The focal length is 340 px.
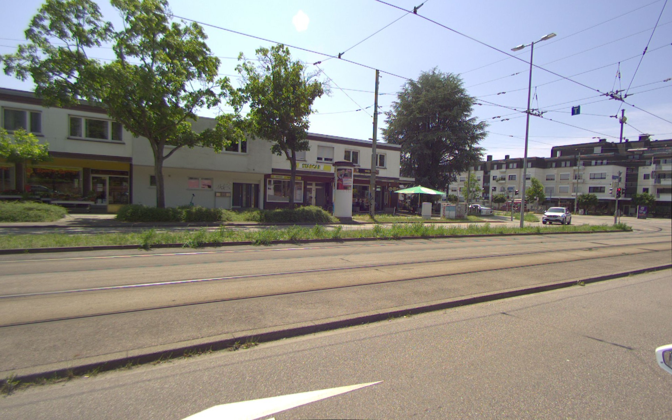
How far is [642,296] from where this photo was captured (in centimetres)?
632

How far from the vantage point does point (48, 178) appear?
27021 mm

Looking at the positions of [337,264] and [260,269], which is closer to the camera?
[260,269]

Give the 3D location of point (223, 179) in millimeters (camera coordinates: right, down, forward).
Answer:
(-9656, -2704, 28895)

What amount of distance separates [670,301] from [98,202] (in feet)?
97.9

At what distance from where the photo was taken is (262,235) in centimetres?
1084

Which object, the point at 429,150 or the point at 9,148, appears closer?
the point at 9,148

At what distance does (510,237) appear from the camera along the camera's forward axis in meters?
15.4

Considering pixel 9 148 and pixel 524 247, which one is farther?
pixel 9 148

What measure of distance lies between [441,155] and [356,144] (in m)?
18.3

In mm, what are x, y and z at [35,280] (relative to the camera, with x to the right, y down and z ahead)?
(-4967, 1064, 5656)

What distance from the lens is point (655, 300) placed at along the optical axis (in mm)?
6047

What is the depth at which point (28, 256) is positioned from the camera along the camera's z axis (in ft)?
24.7

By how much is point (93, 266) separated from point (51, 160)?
73.1 feet

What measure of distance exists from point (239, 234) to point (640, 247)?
15.3 m

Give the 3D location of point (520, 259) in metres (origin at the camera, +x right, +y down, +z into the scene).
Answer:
(5.10, 1.26, 9.68)

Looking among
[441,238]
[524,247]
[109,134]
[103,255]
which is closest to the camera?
[103,255]

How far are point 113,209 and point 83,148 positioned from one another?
755 cm

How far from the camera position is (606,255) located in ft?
35.7

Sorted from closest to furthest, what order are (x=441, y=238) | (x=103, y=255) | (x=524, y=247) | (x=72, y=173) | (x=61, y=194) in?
(x=103, y=255) < (x=524, y=247) < (x=441, y=238) < (x=61, y=194) < (x=72, y=173)

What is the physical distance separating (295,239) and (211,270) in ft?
15.3

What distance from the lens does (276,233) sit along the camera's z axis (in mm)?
11541

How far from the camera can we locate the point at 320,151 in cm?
3145
